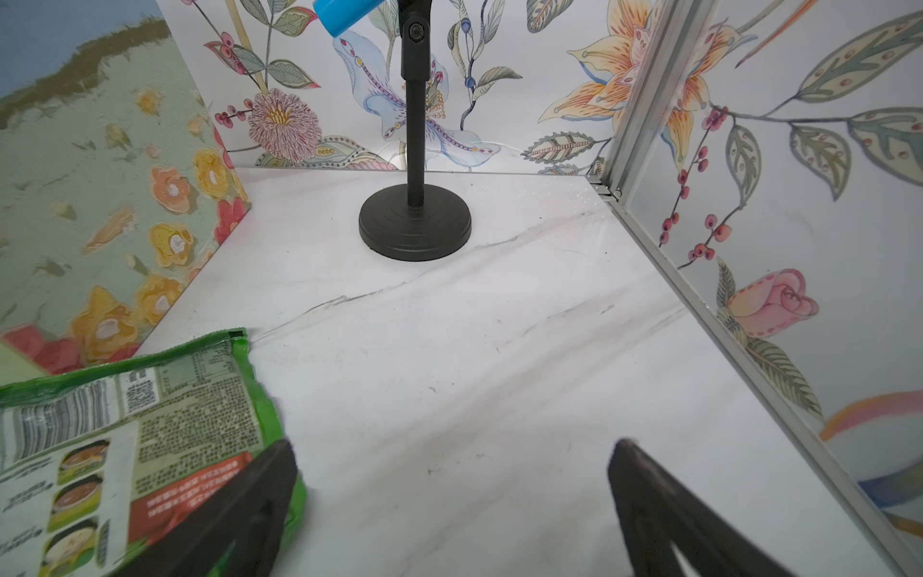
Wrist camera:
With respect to the gripper, is the green packet at (123, 439) located on the left or on the right? Reply in plain English.
Going by the photo, left.
Give me the depth of the green packet at (123, 439). Reply in plain English.
0.155m.
